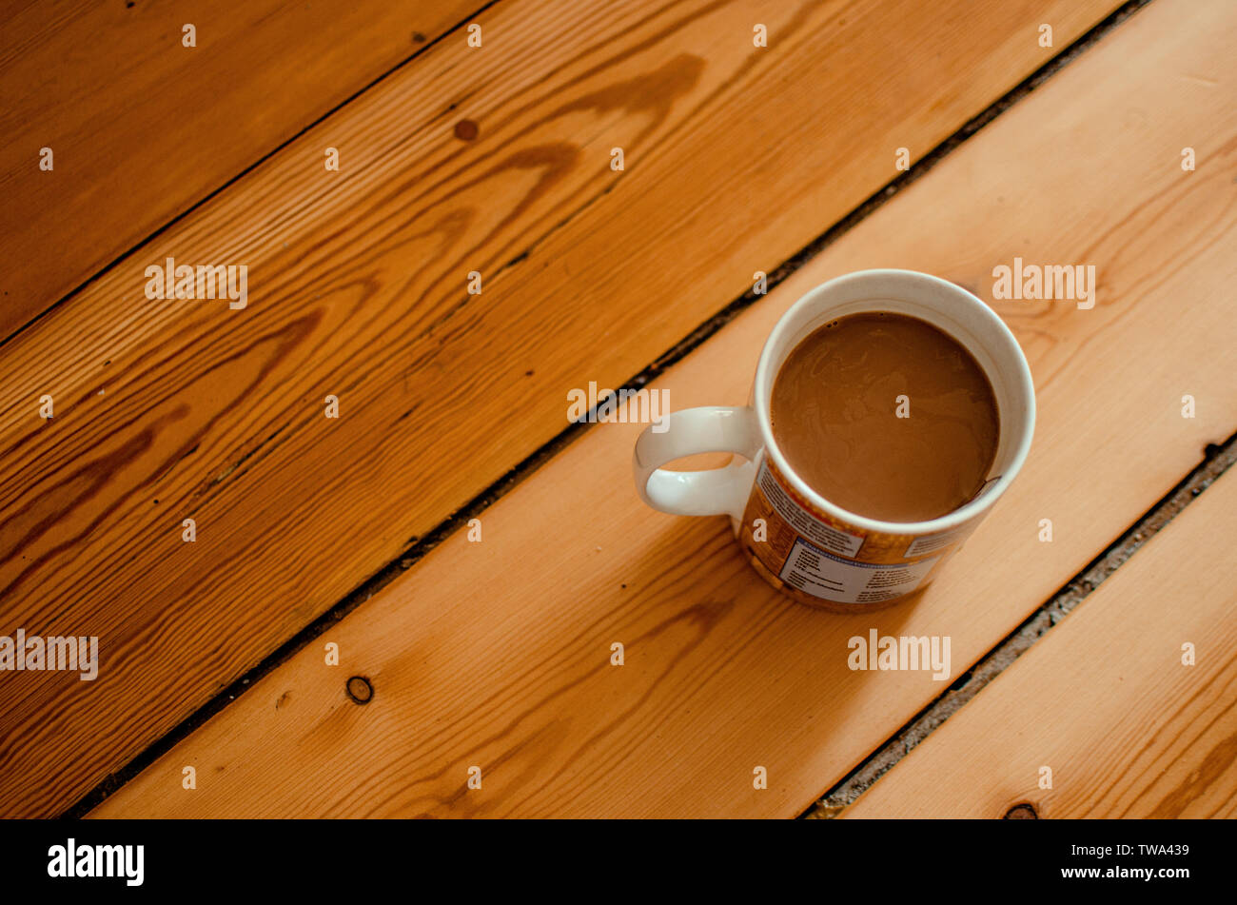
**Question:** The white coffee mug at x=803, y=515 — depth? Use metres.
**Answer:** approximately 0.338 metres

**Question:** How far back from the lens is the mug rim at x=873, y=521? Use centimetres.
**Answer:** approximately 32.2 centimetres

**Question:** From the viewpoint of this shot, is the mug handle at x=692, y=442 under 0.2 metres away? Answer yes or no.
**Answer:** no

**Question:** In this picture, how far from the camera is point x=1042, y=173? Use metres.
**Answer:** approximately 0.430 metres

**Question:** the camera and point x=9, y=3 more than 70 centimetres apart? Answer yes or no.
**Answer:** no

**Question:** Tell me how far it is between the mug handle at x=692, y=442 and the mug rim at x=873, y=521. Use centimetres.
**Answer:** approximately 5.7 centimetres

